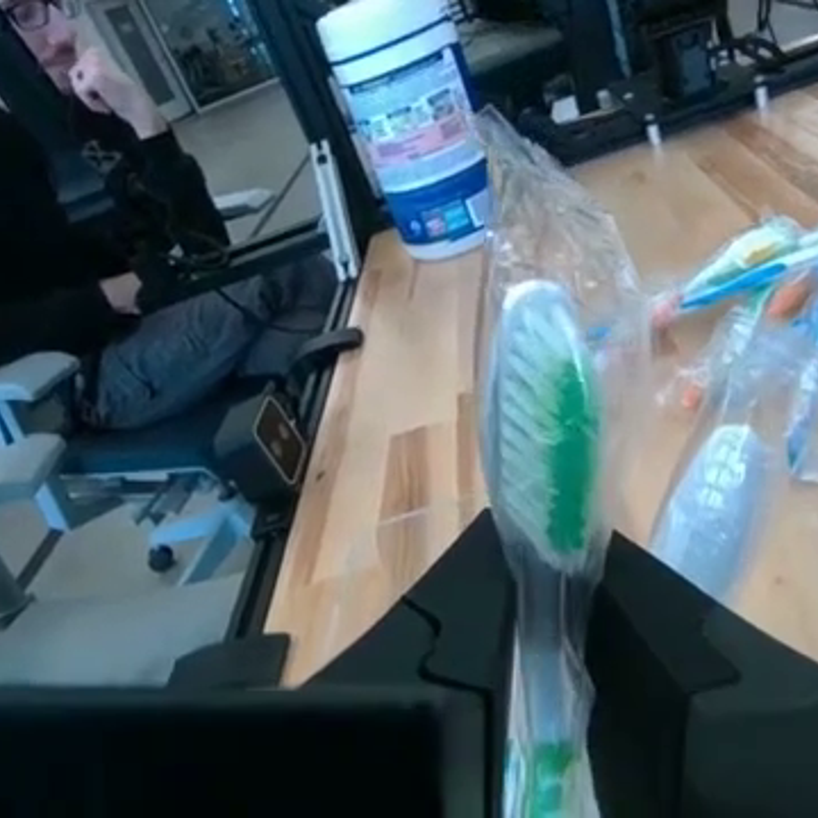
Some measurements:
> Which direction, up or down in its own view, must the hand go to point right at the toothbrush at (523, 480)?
Up.
